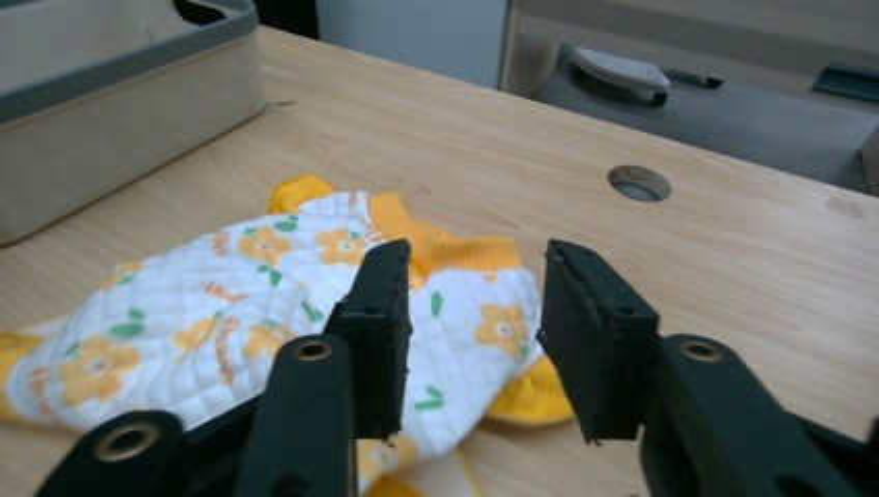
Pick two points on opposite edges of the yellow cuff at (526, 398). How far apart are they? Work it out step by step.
Real size ≈ 2.5 cm
Opposite edges: (512, 381), (548, 424)
Apparent size = √((548 - 512)² + (424 - 381)²) = 56 px
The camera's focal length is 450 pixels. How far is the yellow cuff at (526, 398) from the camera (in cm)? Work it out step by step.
Distance = focal length × real size / apparent size = 450 × 2.5 / 56 = 20.1 cm
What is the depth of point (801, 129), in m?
1.550
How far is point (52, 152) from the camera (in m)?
0.279
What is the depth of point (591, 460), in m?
0.205
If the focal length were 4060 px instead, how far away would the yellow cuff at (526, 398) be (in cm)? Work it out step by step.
Distance = focal length × real size / apparent size = 4060 × 2.5 / 56 = 181.2 cm
